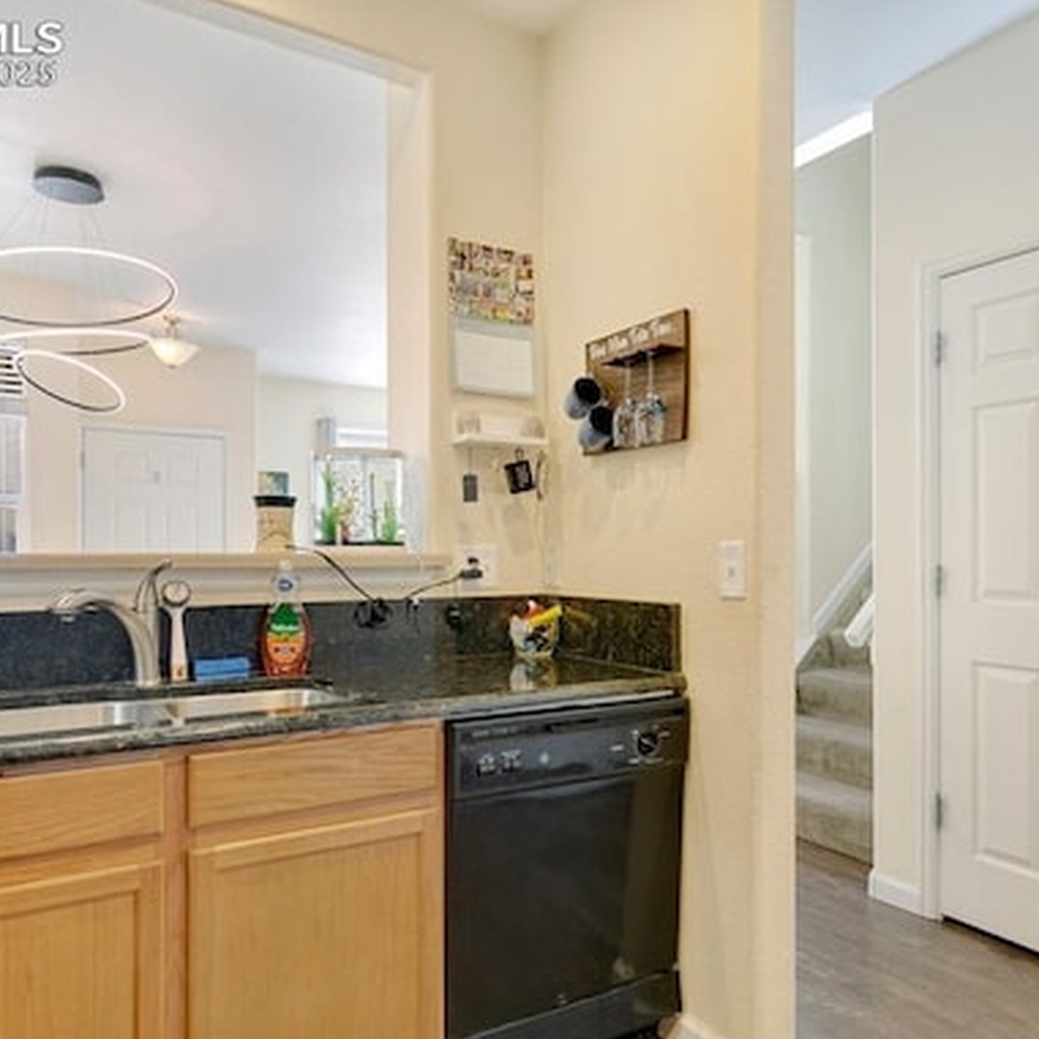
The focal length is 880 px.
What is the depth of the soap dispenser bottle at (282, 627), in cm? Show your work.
Edge pixels: (286, 560), (285, 679)
True size ≈ 29.1 cm
Size in the image = √((286 - 285)² + (679 - 560)²) = 119 px
Distance = focal length · true size / size in the image = 880 · 29.1 / 119 = 215.2 cm
